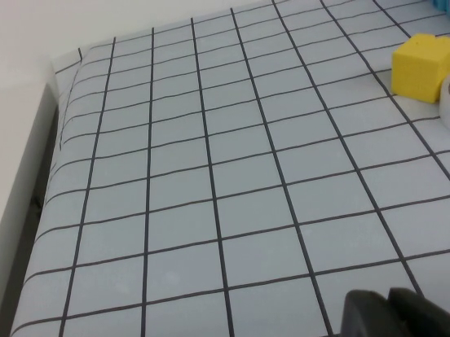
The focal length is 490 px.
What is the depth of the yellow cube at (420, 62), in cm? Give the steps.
Real size ≈ 5.1 cm
Edge pixels: (420, 33), (420, 101)
Size in pixels = 101 − 33 = 68 px
Distance = focal length × real size ÷ size in pixels = 490 × 5.1 ÷ 68 = 36.8 cm
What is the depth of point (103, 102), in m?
0.478
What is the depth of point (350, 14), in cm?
50.7
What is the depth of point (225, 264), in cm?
28.9
